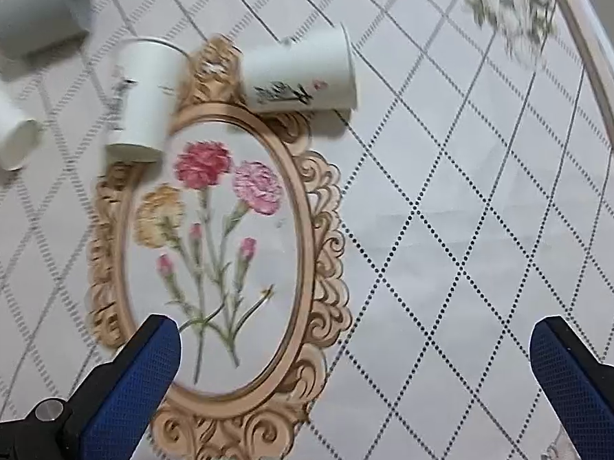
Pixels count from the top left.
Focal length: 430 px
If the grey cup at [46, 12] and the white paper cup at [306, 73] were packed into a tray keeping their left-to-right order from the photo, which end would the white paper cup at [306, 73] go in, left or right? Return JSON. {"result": "right"}
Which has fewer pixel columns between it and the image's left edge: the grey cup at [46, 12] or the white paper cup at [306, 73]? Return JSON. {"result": "the grey cup"}
